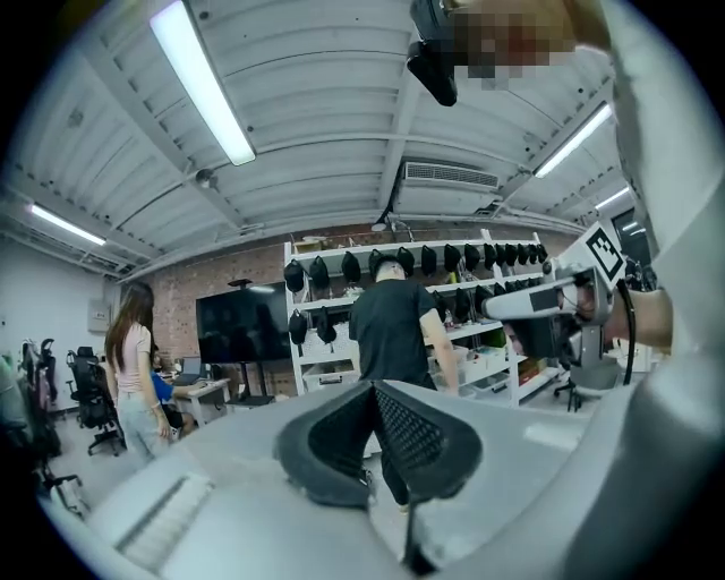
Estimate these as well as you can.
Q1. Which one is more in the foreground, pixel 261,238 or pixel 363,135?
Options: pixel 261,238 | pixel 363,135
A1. pixel 363,135

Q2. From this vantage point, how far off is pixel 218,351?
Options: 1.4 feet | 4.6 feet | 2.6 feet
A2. 4.6 feet

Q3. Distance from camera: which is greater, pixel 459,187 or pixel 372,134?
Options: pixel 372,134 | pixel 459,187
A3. pixel 459,187

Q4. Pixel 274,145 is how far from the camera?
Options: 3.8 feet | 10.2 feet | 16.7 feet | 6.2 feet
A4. 3.8 feet

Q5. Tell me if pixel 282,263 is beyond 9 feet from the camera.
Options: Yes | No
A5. No

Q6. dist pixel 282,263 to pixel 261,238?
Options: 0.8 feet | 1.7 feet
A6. 1.7 feet

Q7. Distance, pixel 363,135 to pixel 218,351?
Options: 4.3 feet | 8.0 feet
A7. 8.0 feet

